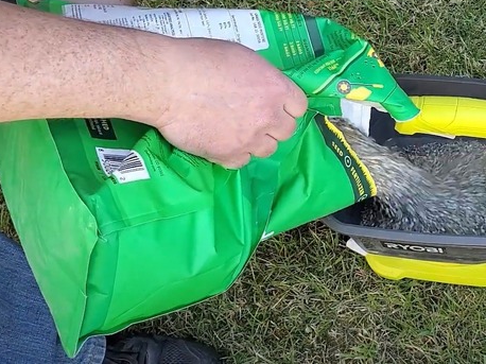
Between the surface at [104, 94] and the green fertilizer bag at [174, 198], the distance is 11.4 cm.
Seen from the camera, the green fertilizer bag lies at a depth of 85.8 cm.
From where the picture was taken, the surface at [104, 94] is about 78.1 cm away.
